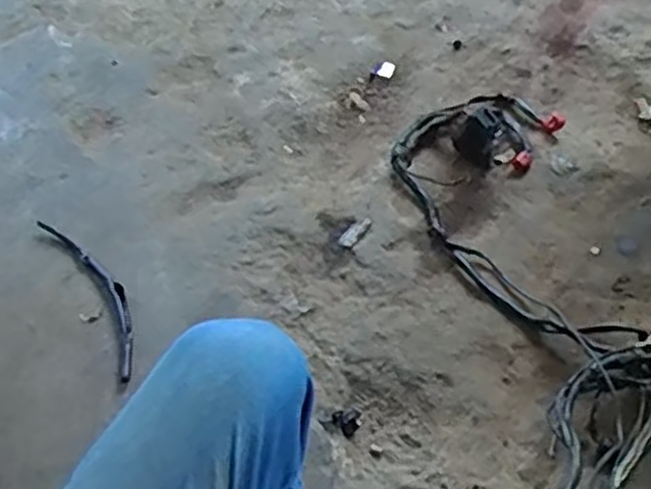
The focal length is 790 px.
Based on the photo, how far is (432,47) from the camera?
125.9 cm

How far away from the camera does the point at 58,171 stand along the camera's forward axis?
111.7 centimetres

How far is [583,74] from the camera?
47.32 inches

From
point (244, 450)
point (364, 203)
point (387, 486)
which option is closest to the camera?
point (244, 450)

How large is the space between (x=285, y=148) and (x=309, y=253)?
202mm

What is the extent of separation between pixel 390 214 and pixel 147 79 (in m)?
0.456

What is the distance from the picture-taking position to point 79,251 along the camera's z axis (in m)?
1.033

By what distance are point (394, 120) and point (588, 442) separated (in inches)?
21.57

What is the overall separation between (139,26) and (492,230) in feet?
2.256

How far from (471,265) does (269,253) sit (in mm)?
261

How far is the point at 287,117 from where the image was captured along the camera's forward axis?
1.190 metres

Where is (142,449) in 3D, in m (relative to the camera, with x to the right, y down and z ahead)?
(-0.114, 0.127, 0.494)

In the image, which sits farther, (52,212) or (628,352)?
(52,212)

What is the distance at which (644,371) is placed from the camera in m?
0.861

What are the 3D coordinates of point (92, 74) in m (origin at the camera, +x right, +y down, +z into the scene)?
(-0.360, -0.264, 1.233)

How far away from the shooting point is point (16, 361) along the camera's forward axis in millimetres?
955

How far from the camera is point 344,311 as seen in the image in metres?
0.969

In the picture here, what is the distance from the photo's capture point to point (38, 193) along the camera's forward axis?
1.099 meters

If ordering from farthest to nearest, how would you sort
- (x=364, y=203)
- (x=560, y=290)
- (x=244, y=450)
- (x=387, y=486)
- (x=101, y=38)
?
(x=101, y=38) → (x=364, y=203) → (x=560, y=290) → (x=387, y=486) → (x=244, y=450)

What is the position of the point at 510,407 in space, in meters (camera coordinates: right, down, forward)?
(0.211, 0.186, 0.887)

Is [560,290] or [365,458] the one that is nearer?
[365,458]

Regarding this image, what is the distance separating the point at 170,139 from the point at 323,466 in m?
0.552

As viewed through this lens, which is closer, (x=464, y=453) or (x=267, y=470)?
(x=267, y=470)
